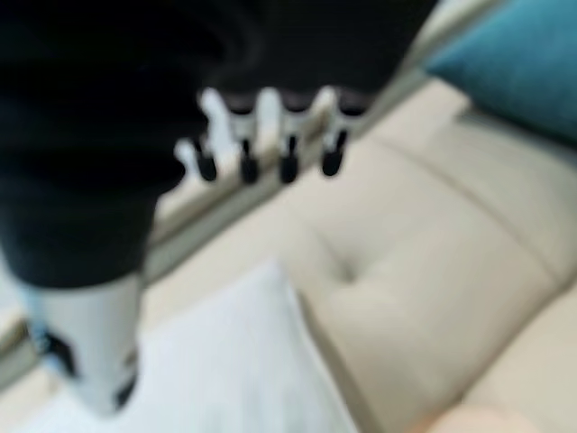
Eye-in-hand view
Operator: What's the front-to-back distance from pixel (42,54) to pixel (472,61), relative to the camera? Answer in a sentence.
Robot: Pixel (472,61) is farther by 425 millimetres.
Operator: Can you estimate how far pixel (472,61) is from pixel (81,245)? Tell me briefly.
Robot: roughly 619 millimetres
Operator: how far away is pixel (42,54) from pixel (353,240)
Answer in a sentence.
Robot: I'd say 444 millimetres.
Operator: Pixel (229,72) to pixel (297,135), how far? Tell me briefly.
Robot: About 94 millimetres apart.
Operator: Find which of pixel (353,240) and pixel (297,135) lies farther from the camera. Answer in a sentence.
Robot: It's pixel (353,240).
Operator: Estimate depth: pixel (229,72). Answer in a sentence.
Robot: The depth is 72 millimetres.
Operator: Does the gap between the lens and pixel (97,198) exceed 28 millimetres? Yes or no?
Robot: yes
